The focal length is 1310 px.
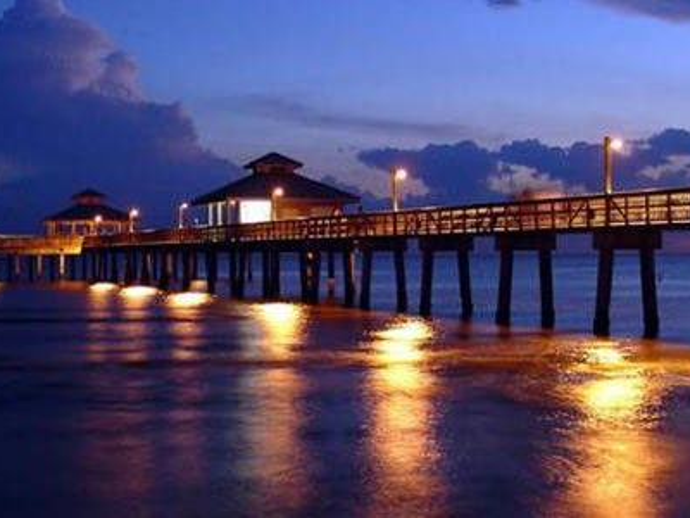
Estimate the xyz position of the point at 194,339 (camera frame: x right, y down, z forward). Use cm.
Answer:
(-401, 213, 3472)

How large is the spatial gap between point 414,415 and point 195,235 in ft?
169

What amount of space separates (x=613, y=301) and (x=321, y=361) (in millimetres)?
39429

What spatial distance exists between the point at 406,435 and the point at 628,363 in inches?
428

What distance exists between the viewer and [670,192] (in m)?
30.6

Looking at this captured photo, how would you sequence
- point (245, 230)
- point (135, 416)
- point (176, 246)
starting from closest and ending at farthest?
1. point (135, 416)
2. point (245, 230)
3. point (176, 246)

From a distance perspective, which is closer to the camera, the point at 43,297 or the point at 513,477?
the point at 513,477

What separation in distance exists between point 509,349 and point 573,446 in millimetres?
14500

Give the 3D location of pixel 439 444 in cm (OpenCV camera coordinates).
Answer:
(116, 229, 1617)

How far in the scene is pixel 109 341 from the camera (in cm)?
3464

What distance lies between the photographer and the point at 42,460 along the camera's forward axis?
15.3 meters

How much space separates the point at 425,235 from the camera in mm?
44240

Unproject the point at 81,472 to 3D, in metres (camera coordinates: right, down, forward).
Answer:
(-2.91, 2.36, 14.46)

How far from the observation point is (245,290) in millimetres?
78459

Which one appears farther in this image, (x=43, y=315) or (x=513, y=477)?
(x=43, y=315)

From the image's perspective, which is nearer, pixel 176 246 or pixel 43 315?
pixel 43 315

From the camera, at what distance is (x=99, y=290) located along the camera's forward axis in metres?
74.0

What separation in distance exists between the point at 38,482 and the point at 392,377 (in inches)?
432

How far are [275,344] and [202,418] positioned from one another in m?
13.7

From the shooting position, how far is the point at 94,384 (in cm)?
2355

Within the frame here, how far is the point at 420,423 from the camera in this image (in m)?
17.9

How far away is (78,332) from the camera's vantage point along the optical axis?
38.1 m

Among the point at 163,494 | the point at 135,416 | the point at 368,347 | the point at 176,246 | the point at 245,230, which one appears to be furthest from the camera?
the point at 176,246
